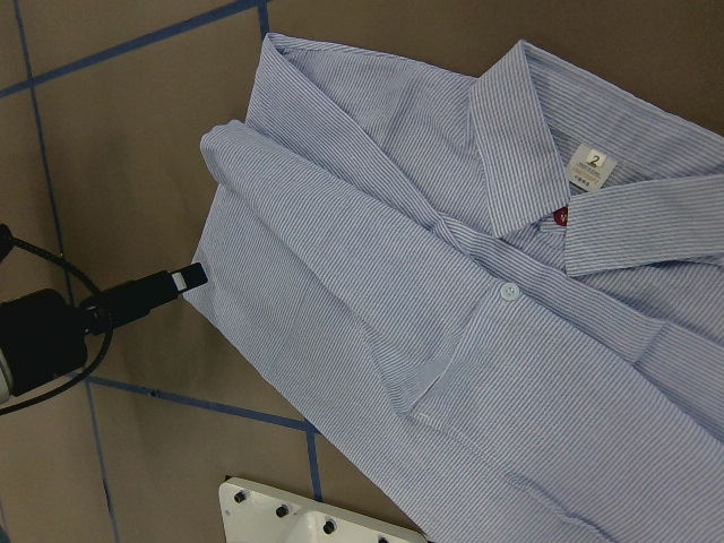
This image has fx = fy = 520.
depth at the point at (531, 365) - 36.6 centimetres.
the point at (139, 256) depth - 58.2 centimetres.
the point at (467, 439) or the point at (360, 522) farther away - The point at (360, 522).
range the point at (475, 274) to the point at (139, 256) - 38.8 centimetres.
